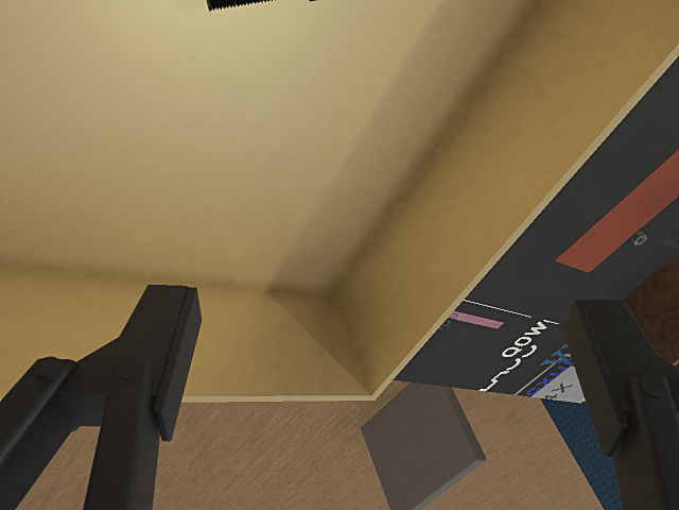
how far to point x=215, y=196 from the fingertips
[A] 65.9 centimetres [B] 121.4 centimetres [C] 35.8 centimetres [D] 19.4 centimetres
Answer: [D]
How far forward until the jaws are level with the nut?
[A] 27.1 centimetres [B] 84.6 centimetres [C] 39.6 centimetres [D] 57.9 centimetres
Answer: [A]
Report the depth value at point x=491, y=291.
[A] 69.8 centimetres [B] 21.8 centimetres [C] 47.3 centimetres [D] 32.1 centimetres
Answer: [C]
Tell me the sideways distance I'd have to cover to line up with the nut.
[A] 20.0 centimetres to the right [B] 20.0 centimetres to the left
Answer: [A]
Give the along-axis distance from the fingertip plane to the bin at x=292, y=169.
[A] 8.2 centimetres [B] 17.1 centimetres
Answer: [B]
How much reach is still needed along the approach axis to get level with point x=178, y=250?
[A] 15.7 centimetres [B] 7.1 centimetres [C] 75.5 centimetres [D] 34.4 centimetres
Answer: [A]
